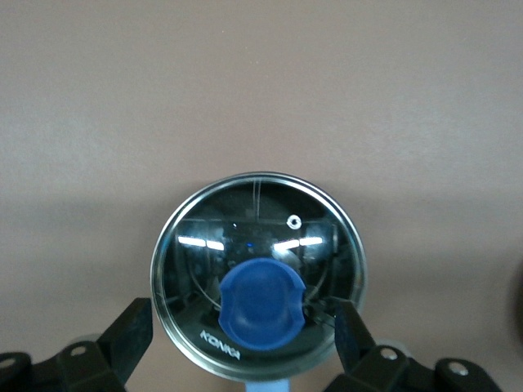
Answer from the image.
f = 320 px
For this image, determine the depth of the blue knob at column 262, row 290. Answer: I'd say 20.5 cm.
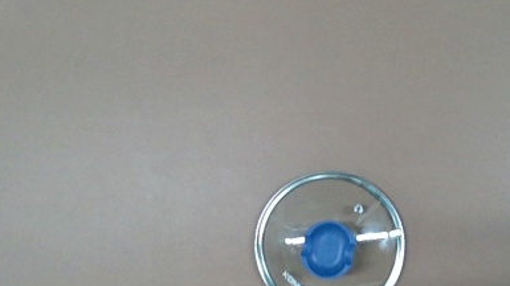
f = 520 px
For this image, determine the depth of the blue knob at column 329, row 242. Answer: I'd say 53.7 cm.
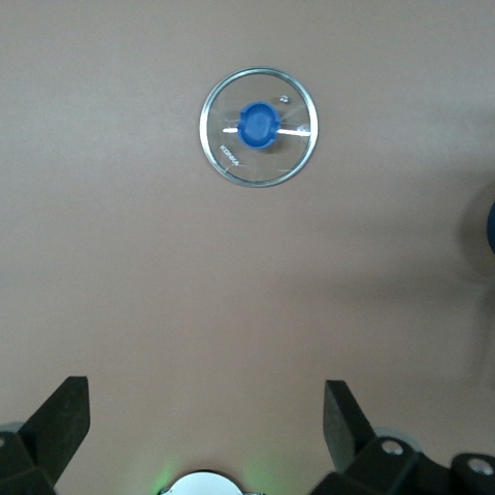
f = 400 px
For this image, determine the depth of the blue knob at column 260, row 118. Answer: I'd say 53.2 cm.
